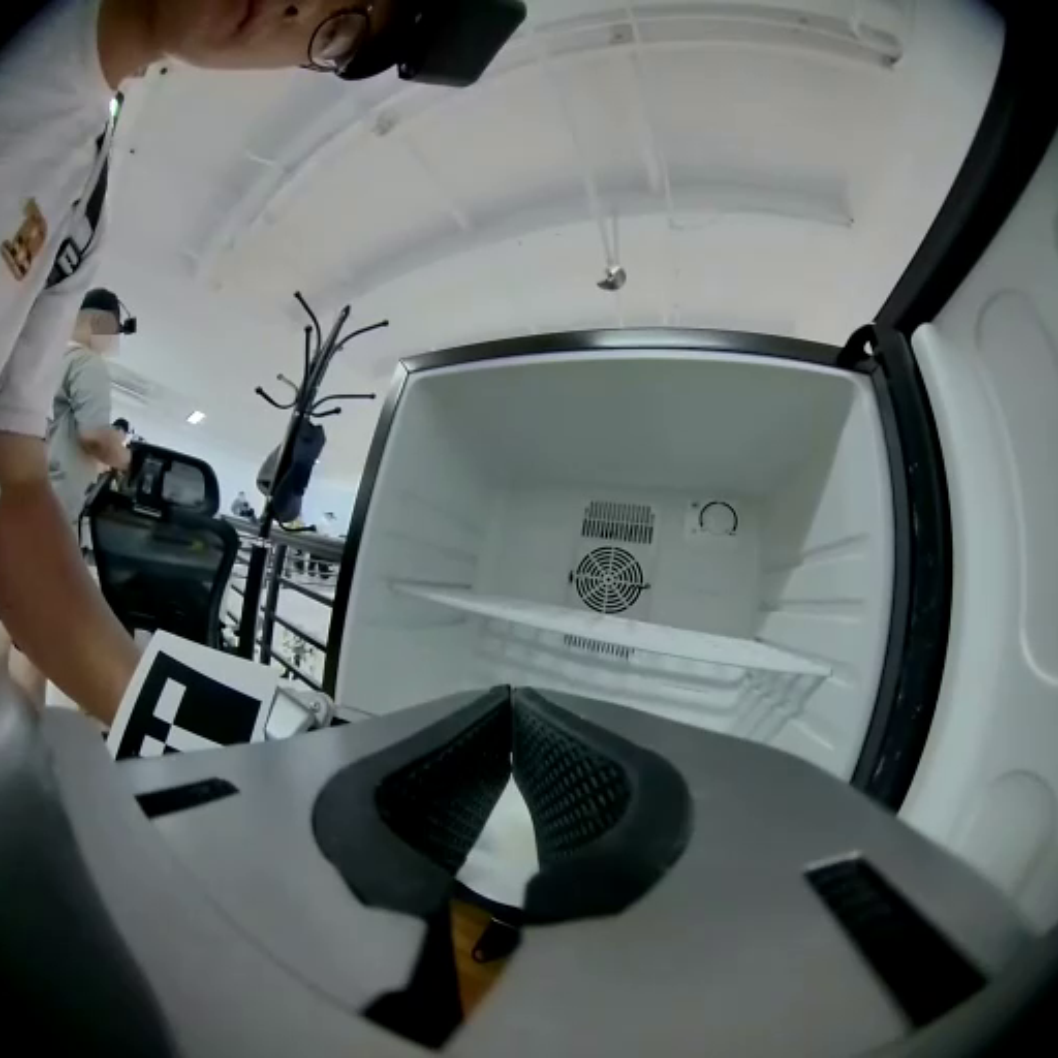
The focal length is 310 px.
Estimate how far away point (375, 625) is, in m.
0.291
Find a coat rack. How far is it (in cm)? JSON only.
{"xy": [308, 393], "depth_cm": 88.1}
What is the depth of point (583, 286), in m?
2.518
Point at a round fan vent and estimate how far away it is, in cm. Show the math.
Pixel: (604, 581)
Endpoints: (584, 555), (633, 604)
Apparent size = √((633 − 584)² + (604 − 555)²) = 69 px
Actual size ≈ 8.8 cm
Depth = focal length × actual size / apparent size = 310 × 8.8 / 69 = 39.5 cm
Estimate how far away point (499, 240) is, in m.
2.220
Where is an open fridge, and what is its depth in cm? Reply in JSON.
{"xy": [608, 494], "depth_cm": 41.2}
